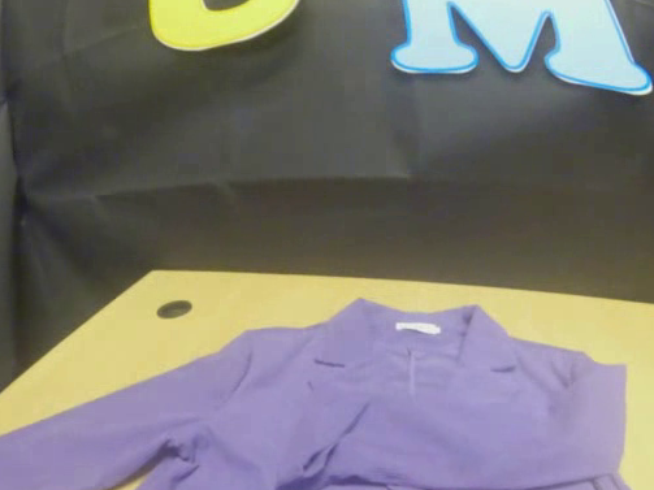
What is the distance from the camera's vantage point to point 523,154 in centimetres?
51.0

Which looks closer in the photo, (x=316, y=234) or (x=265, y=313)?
(x=265, y=313)

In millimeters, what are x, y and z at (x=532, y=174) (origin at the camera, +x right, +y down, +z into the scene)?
(276, -122, 517)

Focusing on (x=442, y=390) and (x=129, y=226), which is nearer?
(x=442, y=390)

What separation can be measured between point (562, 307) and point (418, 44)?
1.462 ft

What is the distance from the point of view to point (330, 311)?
1.796 feet

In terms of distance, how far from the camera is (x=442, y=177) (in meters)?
0.557

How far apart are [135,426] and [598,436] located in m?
0.417

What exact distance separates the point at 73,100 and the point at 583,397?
2.942 feet

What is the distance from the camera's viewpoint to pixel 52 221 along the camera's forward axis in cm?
75.8

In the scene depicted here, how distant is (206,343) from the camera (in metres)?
0.482

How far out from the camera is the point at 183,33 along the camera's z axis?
0.557m

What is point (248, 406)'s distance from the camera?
355mm

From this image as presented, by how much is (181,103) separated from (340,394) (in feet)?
1.769

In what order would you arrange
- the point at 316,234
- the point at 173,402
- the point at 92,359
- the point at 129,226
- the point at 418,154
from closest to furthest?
the point at 173,402
the point at 92,359
the point at 418,154
the point at 316,234
the point at 129,226

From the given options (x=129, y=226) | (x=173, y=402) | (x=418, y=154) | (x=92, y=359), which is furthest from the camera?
(x=129, y=226)

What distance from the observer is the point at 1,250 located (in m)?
0.710

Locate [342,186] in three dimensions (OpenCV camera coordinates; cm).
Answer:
(2.3, -9.7, 59.9)

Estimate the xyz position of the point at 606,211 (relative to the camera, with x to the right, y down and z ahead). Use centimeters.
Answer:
(39.5, -8.1, 50.2)

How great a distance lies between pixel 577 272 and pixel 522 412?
12.75 inches

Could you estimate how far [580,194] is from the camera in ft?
1.658

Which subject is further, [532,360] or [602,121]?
[602,121]

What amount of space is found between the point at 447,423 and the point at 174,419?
0.251m
